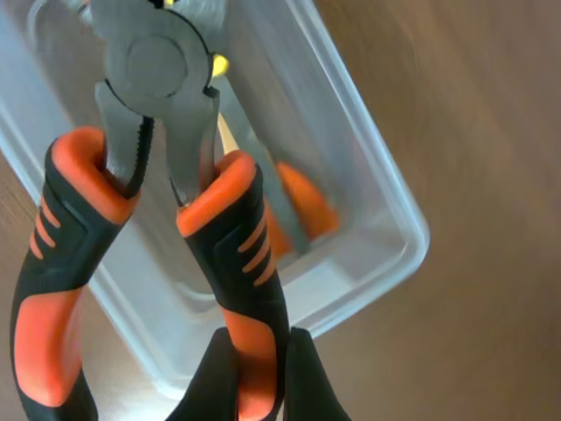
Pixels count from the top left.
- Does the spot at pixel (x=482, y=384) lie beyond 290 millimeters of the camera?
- yes
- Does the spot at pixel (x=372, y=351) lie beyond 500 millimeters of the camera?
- no
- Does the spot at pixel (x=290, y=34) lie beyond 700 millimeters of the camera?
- no
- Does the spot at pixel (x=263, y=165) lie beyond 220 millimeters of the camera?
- yes
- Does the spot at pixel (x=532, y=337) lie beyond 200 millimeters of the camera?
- yes
